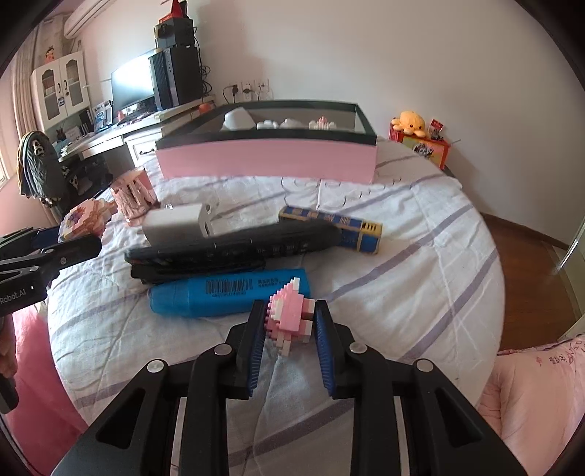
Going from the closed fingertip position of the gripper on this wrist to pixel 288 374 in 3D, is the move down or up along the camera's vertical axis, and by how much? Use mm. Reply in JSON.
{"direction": "down", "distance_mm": 26}

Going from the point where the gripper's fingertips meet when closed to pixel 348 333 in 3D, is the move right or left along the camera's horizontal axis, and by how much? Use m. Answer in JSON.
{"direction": "right", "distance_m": 0.024}

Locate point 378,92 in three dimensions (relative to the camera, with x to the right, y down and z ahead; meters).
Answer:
(0.515, -0.901, 0.975)

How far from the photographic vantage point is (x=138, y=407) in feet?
0.152

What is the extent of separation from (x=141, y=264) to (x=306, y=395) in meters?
0.128

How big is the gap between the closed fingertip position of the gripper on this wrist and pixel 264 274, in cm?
2.9

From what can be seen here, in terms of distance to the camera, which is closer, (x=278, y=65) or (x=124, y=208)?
(x=124, y=208)

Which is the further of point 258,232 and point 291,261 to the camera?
point 291,261

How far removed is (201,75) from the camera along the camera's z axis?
1009mm

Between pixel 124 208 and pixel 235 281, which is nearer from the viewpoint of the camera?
pixel 235 281

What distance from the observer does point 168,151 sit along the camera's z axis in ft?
0.814

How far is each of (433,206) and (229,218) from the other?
209mm

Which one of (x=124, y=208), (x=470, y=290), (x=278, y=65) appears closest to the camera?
(x=470, y=290)

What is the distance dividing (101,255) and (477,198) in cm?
195.7

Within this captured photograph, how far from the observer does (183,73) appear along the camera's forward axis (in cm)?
85.5

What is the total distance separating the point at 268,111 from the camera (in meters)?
0.397

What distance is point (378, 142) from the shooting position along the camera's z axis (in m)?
0.335

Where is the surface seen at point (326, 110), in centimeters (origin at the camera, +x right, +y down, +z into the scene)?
(7.5, -27.6, 37.8)

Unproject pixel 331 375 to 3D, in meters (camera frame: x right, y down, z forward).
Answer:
(0.014, 0.042, 0.066)

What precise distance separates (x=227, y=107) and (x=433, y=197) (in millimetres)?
422

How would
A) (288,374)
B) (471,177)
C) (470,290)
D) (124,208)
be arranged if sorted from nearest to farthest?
(288,374)
(470,290)
(124,208)
(471,177)

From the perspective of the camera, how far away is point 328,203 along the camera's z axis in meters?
0.209

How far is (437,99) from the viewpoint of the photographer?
34.58 inches

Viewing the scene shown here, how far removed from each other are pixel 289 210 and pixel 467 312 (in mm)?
156

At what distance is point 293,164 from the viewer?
0.788 ft

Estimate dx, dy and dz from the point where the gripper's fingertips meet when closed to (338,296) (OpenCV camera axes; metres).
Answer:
(0.030, -0.008, 0.006)

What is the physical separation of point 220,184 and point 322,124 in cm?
18.9
